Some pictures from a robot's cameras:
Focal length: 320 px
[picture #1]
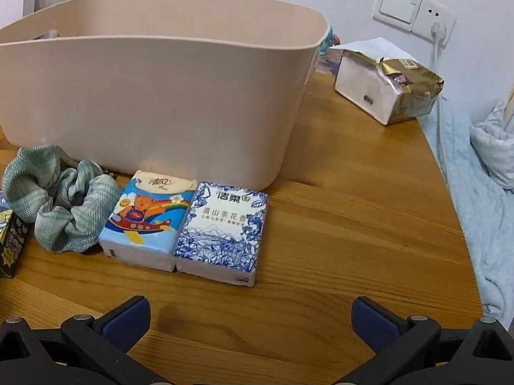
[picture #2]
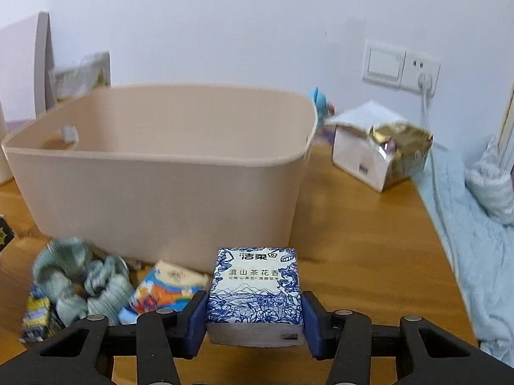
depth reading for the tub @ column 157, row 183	20.3 centimetres.
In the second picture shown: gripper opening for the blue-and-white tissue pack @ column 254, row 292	4.0 centimetres.
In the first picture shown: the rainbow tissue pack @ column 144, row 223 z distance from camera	18.2 centimetres.
